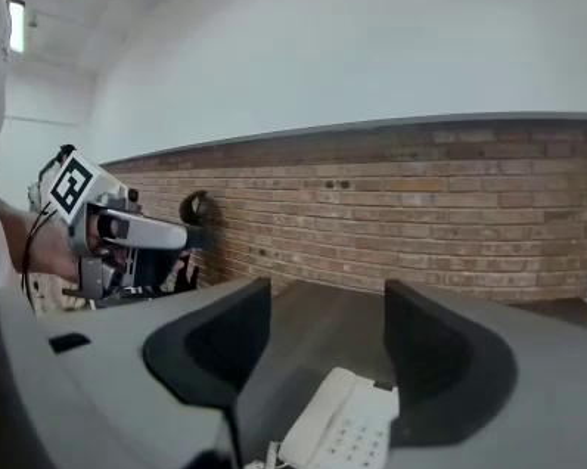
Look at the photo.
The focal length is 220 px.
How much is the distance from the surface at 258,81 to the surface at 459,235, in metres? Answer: About 1.055 m
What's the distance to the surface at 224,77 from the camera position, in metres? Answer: About 0.969 m
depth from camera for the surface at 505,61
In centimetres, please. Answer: About 34.8 cm
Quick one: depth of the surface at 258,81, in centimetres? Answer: About 85.5 cm
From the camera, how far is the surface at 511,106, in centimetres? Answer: About 38.9 cm
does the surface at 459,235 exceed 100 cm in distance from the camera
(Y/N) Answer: N
